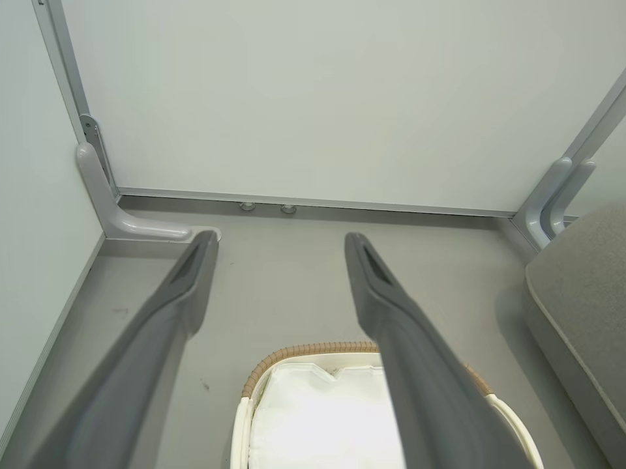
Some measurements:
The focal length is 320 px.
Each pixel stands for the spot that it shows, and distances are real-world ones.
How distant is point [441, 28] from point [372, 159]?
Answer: 246 mm
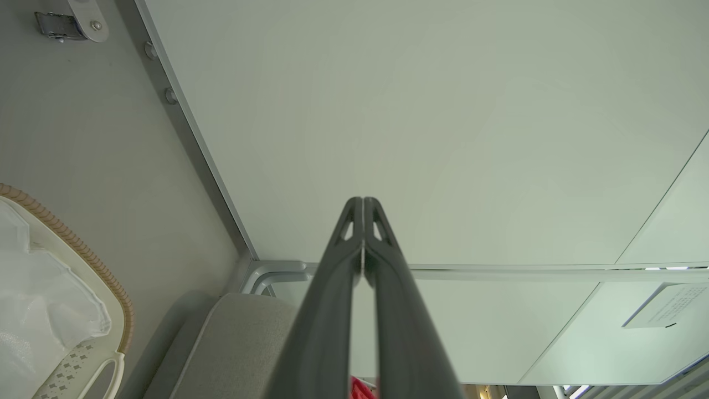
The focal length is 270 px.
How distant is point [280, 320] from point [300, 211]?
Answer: 285 mm
